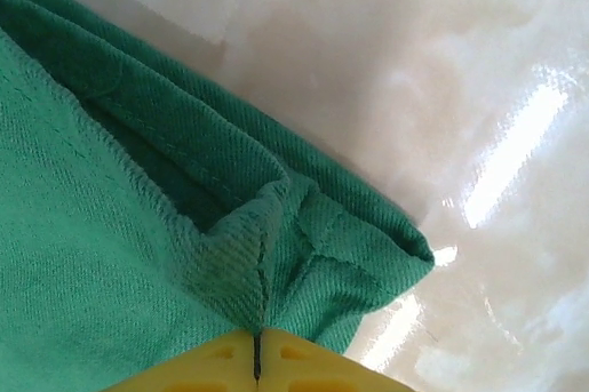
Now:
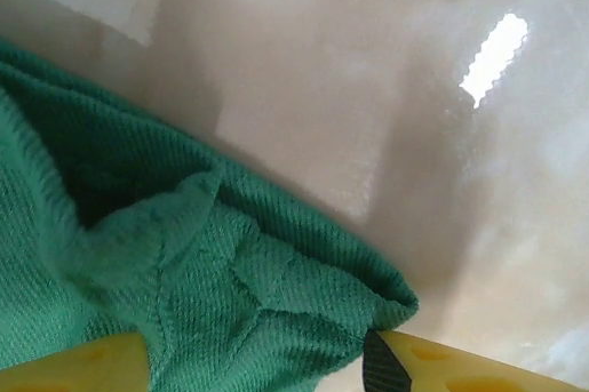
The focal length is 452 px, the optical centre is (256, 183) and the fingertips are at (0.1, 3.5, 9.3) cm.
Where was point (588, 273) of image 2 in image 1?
[573, 245]
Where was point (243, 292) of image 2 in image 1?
[302, 240]
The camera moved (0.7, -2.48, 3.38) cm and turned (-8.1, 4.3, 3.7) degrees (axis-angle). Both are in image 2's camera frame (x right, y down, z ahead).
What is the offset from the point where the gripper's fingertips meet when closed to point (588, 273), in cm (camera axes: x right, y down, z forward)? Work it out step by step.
Match in image 1: (573, 245)
Lens distortion: small
With the camera's turn undone = (573, 245) rotated by (8.1, -4.3, -3.7) degrees = (524, 161)
Shift in y = 161 - 273 = -112 px
Pixels from centre = 161 - 183 = -22 px
Depth = (focal length · move down - pixels from centre · move ahead) / shift = (452 · (-2.48) - (-22) · 3.38) / (-112) = (-1120.96 - (-74.36)) / (-112) = -1046.6 / (-112) = 9.3 cm
Right of the camera = (x - centre x) · depth / focal length = (588 - 256) · 9.3 / 452 = 6.8 cm
Down from the camera = (y - centre y) · depth / focal length = (273 - 183) · 9.3 / 452 = 1.9 cm
From the fingertips = (right, down, depth) - fingertips = (6.8, 1.9, 9.3) - (0.1, 3.5, 9.3) = (6.7, -1.6, 0.0) cm
Is that point where the fingertips would close? no
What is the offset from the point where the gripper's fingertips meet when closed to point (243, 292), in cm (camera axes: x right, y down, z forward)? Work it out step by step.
Match in image 1: (302, 240)
Lens distortion: small
With the camera's turn undone = (302, 240) rotated by (8.1, -4.3, -3.7) degrees = (269, 174)
Shift in y = 174 - 292 = -118 px
Pixels from centre = 174 - 183 = -9 px
Depth = (focal length · move down - pixels from centre · move ahead) / shift = (452 · (-2.48) - (-9) · 3.38) / (-118) = (-1120.96 - (-30.42)) / (-118) = -1090.54 / (-118) = 9.2 cm
Right of the camera = (x - centre x) · depth / focal length = (243 - 256) · 9.2 / 452 = -0.3 cm
Down from the camera = (y - centre y) · depth / focal length = (292 - 183) · 9.2 / 452 = 2.2 cm
From the fingertips = (right, down, depth) - fingertips = (-0.3, 2.2, 9.2) - (0.1, 3.5, 9.3) = (-0.4, -1.3, -0.1) cm
Is that point where the fingertips would close? maybe
